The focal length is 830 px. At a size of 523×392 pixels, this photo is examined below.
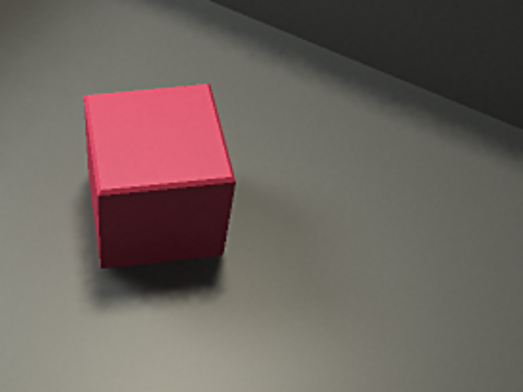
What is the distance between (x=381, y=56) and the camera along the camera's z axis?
0.316 metres

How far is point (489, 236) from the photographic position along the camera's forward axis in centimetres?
27.9

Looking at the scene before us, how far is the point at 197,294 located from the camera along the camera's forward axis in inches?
9.86

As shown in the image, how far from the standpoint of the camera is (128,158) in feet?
0.754

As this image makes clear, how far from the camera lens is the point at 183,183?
22.7cm
